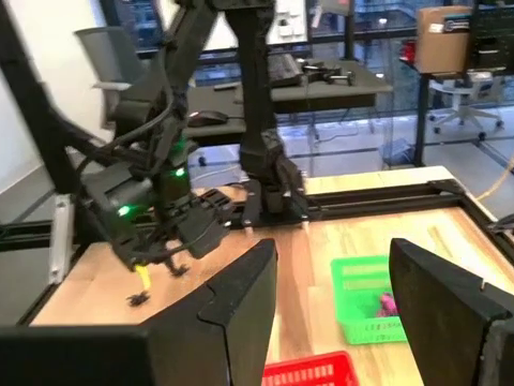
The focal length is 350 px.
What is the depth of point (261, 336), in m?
0.08
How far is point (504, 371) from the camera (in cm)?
5.4
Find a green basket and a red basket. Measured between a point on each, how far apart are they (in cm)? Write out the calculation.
Green basket: pixel (361, 283), depth ~ 49.8 cm
Red basket: pixel (321, 370), depth ~ 36.1 cm
Gap in the image plane ~ 8.4 cm
Depth gap = 49.8 - 36.1 = 13.7 cm
Straight-line distance = sqrt(gap in the image plane**2 + depth gap**2) = sqrt(8.4**2 + 13.7**2) = 16.1 cm
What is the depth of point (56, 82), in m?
2.85
